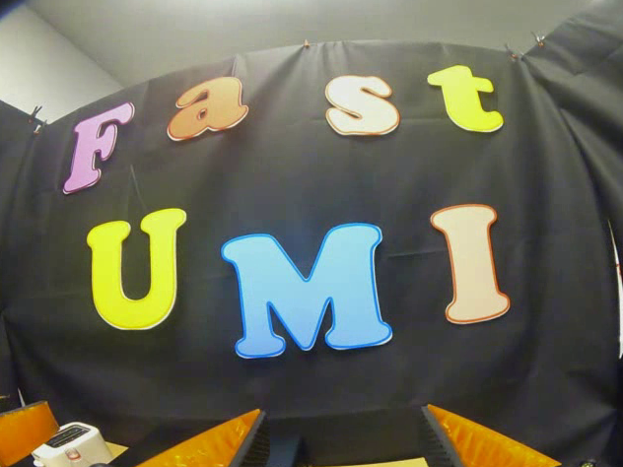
What depth does the camera see the spot at x=409, y=391 at (mm)? Roughly is fine. Just the number.
566
How much further away from here is the spot at x=255, y=111 than the spot at x=384, y=303 (mm)? Roughly is fine. Just the number.
135
Please report the distance between the lens and the spot at x=247, y=356. Report lengths in mm. Roughly is fine. Just the number.
624
Estimate the distance from the camera to the spot at x=494, y=64. Report lengths in mm. Roughly is fine. Just the number.
723
